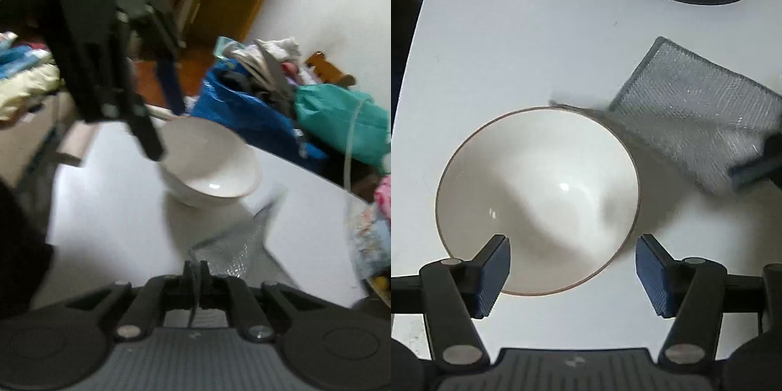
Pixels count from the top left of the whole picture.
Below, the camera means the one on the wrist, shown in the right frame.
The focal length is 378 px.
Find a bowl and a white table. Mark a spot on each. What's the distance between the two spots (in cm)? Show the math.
Bowl: pixel (536, 199), depth ≈ 25.7 cm
White table: pixel (526, 42), depth ≈ 36.3 cm
Gap across the image ≈ 14.3 cm
Depth gap = 36.3 - 25.7 = 10.6 cm
Distance = sqrt(gap across the image^2 + depth gap^2) = sqrt(14.3^2 + 10.6^2) = 17.8 cm
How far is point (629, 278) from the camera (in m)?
0.235
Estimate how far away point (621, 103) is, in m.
0.311
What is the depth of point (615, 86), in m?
0.322
